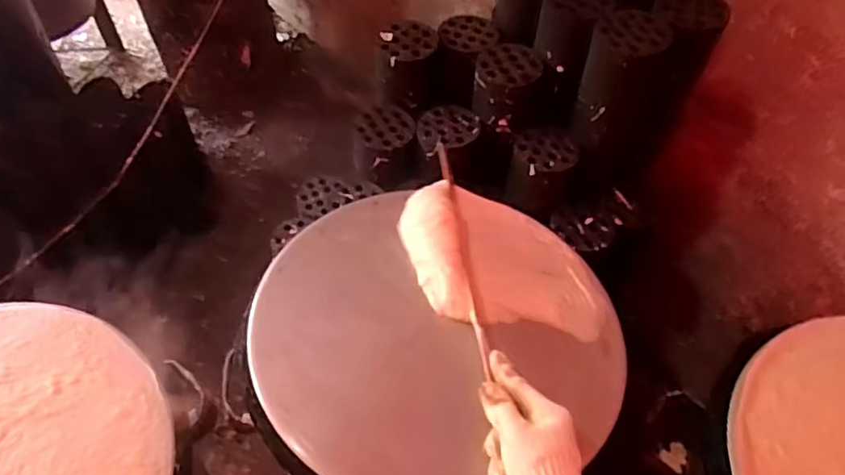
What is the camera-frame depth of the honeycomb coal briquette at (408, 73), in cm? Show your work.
Edge pixels: (414, 20), (411, 114)
Physical size parallel to the image plane ≈ 15.0 cm
Apparent size = √((414 - 411)² + (114 - 20)²) = 94 px
Focal length ≈ 610 px
Depth = focal length × physical size / apparent size = 610 × 15.0 / 94 = 97.3 cm
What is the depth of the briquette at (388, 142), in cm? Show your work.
Edge pixels: (385, 105), (385, 189)
Physical size parallel to the image plane ≈ 13.8 cm
Apparent size = 189 - 105 = 84 px
Depth = focal length × physical size / apparent size = 610 × 13.8 / 84 = 100.2 cm
